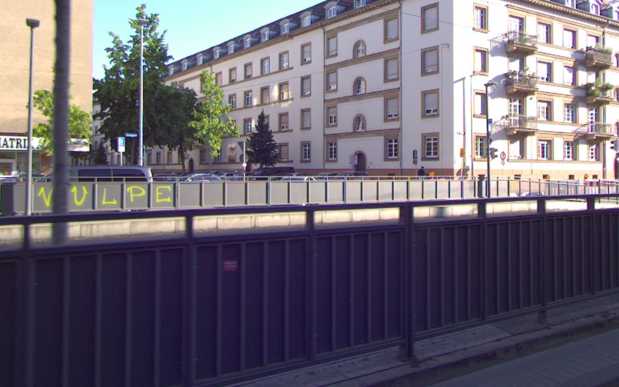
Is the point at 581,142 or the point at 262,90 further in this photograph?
the point at 262,90

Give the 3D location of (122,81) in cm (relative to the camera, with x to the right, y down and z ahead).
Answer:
(-1380, -798, 3527)

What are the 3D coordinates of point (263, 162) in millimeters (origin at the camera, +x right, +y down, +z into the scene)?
(-5149, -3320, 54184)

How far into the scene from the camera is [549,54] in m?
41.0

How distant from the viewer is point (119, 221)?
1057 centimetres

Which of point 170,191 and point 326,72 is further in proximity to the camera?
point 326,72

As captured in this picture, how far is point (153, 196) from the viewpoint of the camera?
13324 millimetres

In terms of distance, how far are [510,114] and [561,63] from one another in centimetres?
816

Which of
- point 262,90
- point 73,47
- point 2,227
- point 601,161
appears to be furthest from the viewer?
point 262,90

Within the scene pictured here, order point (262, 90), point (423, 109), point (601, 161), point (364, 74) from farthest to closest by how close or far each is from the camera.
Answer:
point (262, 90) → point (601, 161) → point (364, 74) → point (423, 109)

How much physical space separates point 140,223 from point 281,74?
4236 centimetres

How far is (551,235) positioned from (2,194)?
39.3ft

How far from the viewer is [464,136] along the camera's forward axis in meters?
36.2

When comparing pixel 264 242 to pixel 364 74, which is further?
pixel 364 74

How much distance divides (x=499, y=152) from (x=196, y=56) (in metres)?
44.9

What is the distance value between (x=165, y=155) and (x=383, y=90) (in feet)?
146

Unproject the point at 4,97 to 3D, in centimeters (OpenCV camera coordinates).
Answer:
(-1779, -539, 2780)

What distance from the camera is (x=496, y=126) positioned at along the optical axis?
1493 inches

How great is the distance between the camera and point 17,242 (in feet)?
30.4

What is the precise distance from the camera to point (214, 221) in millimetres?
11746

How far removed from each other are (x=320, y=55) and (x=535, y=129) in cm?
2017

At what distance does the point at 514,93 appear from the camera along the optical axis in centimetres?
3921

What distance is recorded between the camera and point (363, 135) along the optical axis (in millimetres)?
41974
